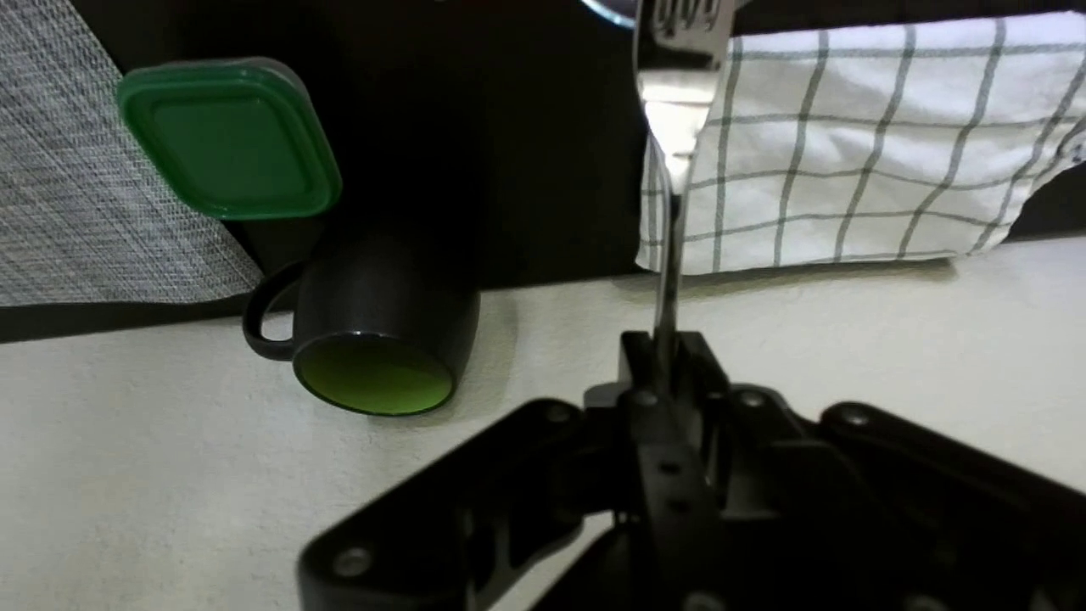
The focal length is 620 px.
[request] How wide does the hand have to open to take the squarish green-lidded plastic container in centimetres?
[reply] 9.0 centimeters
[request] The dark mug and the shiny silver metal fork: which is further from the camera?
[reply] the dark mug
